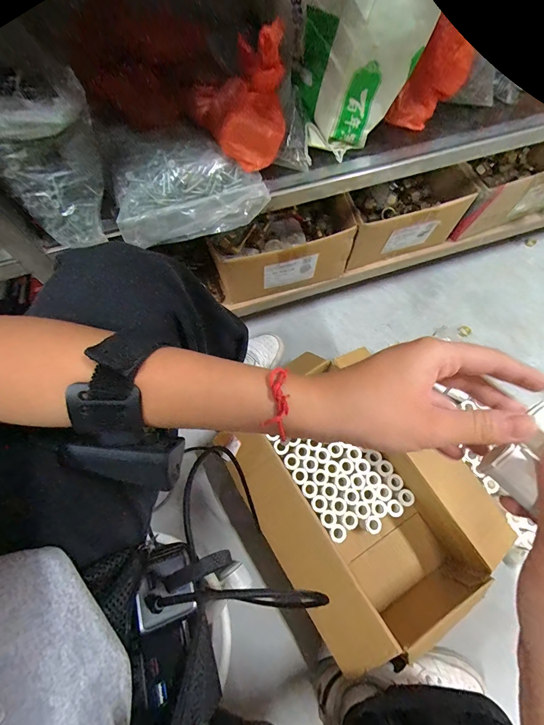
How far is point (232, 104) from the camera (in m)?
0.307
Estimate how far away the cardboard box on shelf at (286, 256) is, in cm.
55.5
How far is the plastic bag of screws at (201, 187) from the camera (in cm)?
36.9
